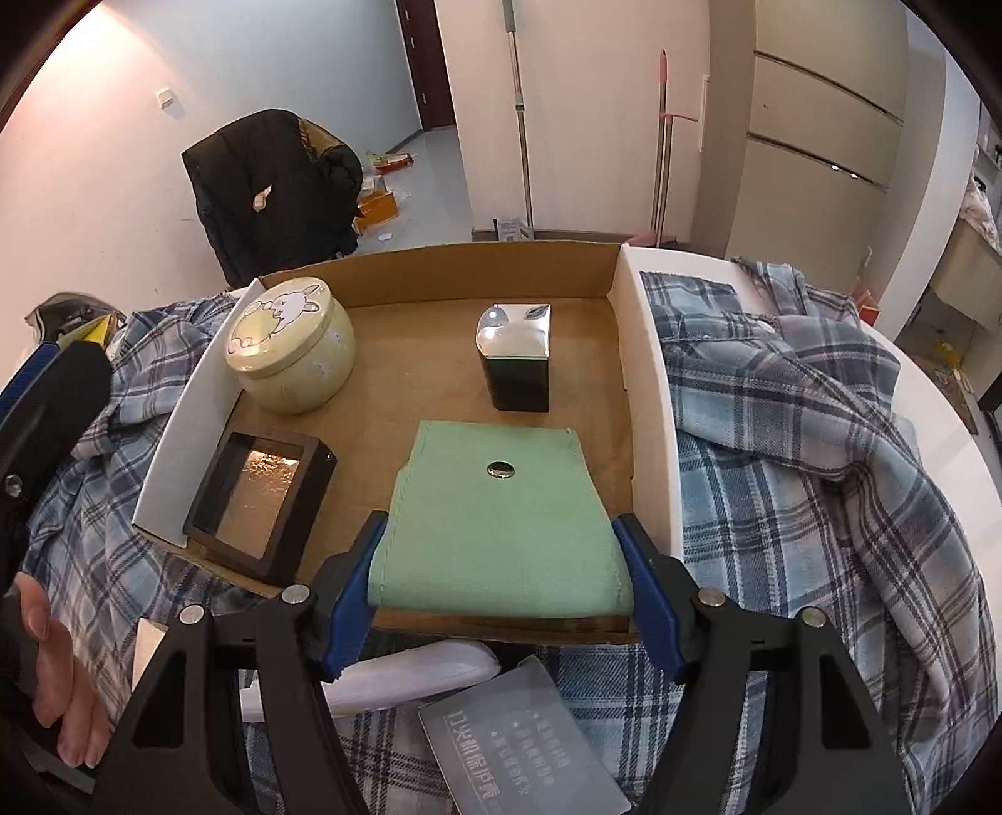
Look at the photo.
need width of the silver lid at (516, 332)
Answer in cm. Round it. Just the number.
3
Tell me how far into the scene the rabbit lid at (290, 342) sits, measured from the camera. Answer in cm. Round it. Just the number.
16
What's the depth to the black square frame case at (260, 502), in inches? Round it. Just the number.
6
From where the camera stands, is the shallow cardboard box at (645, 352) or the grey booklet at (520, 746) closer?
grey booklet
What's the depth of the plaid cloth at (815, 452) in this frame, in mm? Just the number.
133
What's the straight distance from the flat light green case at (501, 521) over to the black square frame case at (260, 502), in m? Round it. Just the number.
0.13
